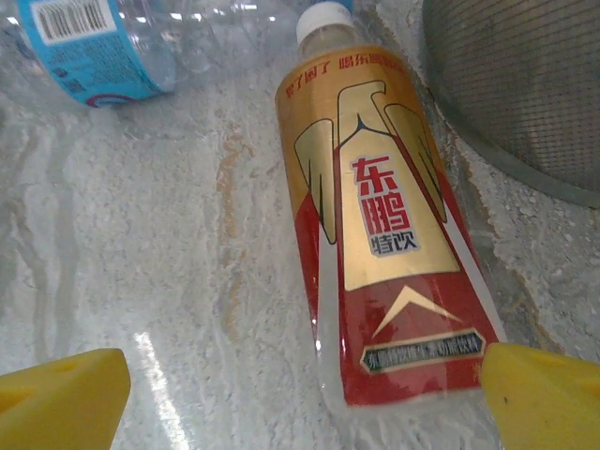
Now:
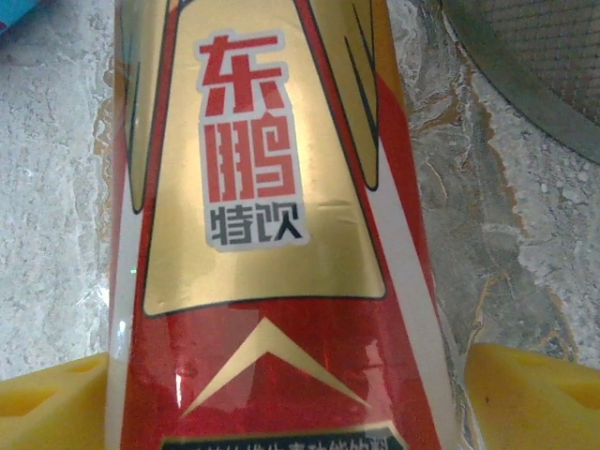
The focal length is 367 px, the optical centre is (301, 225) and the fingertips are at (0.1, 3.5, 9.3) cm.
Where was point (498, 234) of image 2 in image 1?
[479, 237]
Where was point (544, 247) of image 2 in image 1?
[510, 245]
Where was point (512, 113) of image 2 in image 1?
[483, 162]
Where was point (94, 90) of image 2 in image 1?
[217, 152]
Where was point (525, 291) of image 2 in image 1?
[500, 273]
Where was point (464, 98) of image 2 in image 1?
[451, 153]
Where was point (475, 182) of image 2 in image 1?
[462, 204]
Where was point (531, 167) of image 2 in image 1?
[498, 194]
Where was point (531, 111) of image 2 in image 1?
[494, 160]
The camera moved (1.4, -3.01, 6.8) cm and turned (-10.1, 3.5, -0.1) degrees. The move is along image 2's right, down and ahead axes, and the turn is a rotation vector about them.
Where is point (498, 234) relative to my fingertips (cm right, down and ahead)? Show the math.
Match in image 1: (479, 237)
Lens distortion: small
Corrected for the turn = (479, 237) rotated by (10.1, -3.5, 0.1) degrees = (454, 173)
Disparity in y = 173 - 234 = -61 px
Pixels from centre = 173 - 225 = -52 px
Depth = (focal length * move down - pixels from centre * move ahead) / disparity = (367 * (-3.01) - (-52) * 6.8) / (-61) = (-1104.67 - (-353.6)) / (-61) = -751.07 / (-61) = 12.3 cm
Right of the camera = (x - centre x) * depth / focal length = (498 - 301) * 12.3 / 367 = 6.6 cm
Down from the camera = (y - centre y) * depth / focal length = (234 - 225) * 12.3 / 367 = 0.3 cm
Offset = (right, down, depth) - fingertips = (6.6, 0.3, 12.3) - (0.1, 3.5, 9.3) = (6.5, -3.2, 3.0) cm
If I closed now, would that point be between the fingertips? no
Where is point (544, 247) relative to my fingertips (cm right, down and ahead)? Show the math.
Match in image 1: (510, 245)
Lens distortion: small
Corrected for the turn = (510, 245) rotated by (10.1, -3.5, 0.1) degrees = (482, 181)
Disparity in y = 181 - 247 = -66 px
Pixels from centre = 181 - 225 = -44 px
Depth = (focal length * move down - pixels from centre * move ahead) / disparity = (367 * (-3.01) - (-44) * 6.8) / (-66) = (-1104.67 - (-299.2)) / (-66) = -805.47 / (-66) = 12.2 cm
Right of the camera = (x - centre x) * depth / focal length = (544 - 301) * 12.2 / 367 = 8.1 cm
Down from the camera = (y - centre y) * depth / focal length = (247 - 225) * 12.2 / 367 = 0.7 cm
Offset = (right, down, depth) - fingertips = (8.1, 0.7, 12.2) - (0.1, 3.5, 9.3) = (8.0, -2.8, 2.9) cm
If I closed now, would that point be between the fingertips? no
